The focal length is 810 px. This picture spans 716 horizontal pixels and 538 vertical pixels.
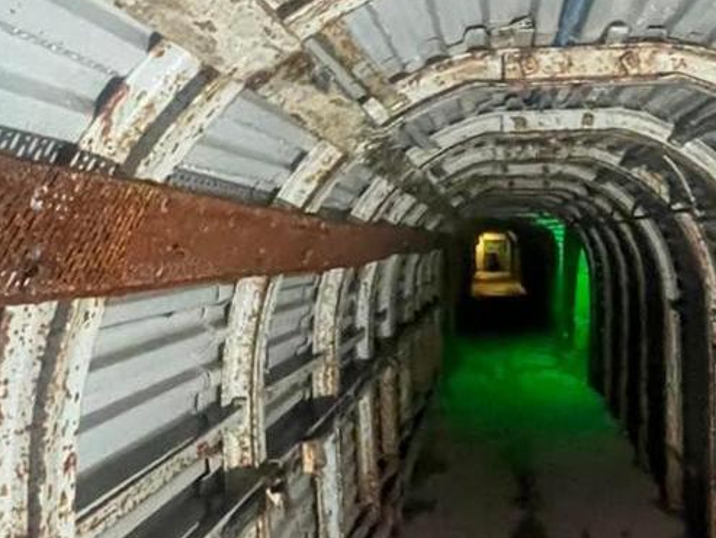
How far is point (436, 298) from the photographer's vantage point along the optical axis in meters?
15.2

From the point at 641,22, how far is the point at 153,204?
2225 mm

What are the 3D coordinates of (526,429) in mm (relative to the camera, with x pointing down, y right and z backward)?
(2421, 2549, -11881)

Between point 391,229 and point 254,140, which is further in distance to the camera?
point 391,229

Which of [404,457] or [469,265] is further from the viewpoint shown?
[469,265]

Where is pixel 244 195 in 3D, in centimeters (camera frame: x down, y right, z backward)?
(-33, -50, -383)

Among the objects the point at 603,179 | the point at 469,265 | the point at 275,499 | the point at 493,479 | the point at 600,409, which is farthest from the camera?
the point at 469,265

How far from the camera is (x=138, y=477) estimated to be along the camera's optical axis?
3.26 metres

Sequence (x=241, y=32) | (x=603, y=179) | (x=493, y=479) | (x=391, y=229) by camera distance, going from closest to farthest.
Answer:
(x=241, y=32) < (x=391, y=229) < (x=603, y=179) < (x=493, y=479)

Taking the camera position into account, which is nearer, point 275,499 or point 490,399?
point 275,499

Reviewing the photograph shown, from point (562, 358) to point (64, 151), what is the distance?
16319mm

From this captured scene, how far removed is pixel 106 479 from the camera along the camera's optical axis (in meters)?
3.17

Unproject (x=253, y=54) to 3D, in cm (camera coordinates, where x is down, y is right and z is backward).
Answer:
(-55, -26, -219)

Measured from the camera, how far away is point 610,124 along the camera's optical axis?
4.83 metres

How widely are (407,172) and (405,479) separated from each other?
468cm

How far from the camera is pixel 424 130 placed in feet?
17.3

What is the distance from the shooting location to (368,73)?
3268mm

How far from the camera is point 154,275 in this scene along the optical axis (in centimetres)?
212

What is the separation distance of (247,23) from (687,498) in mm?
7471

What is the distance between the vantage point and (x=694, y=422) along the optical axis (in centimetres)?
760

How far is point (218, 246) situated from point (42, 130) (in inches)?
21.3

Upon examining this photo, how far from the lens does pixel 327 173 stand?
159 inches

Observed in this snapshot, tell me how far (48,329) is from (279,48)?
1.01 m
